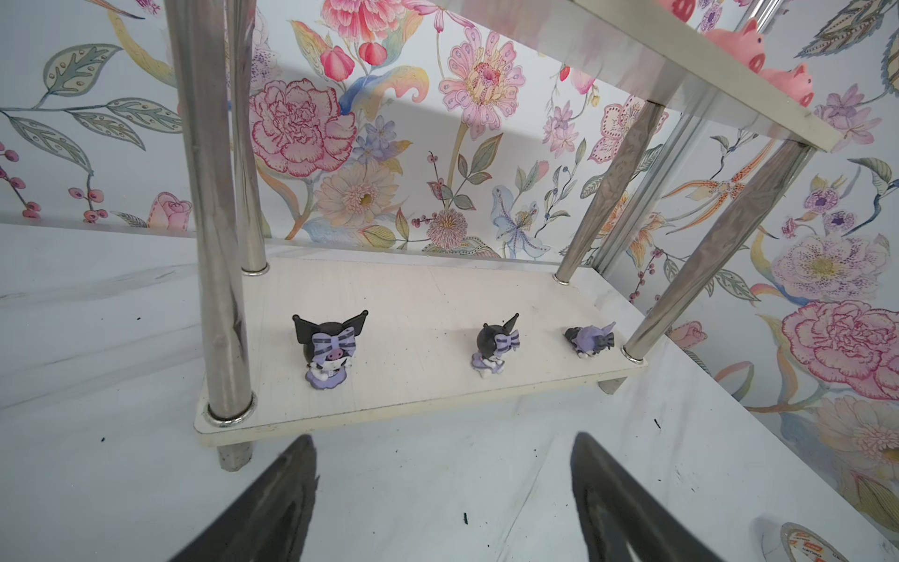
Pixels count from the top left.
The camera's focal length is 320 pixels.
Operator: If the chrome tube leg at (x=747, y=211) and the small pink pig at (x=744, y=43) were towed in a line straight toward the camera, would the small pink pig at (x=744, y=43) be in front? Return JSON.
Robot: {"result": "yes"}
Operator: Suppose the wrist-camera picture is spun 180 degrees. Of the chrome tube leg at (x=747, y=211) or the small pink pig at (x=744, y=43), which ends up closer to the image's bottom? Return JSON.
Robot: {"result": "the small pink pig"}
Operator: Swinging the camera left or right: which one points it more away from the small pink pig at (x=744, y=43)? Return JSON.
Robot: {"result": "left"}
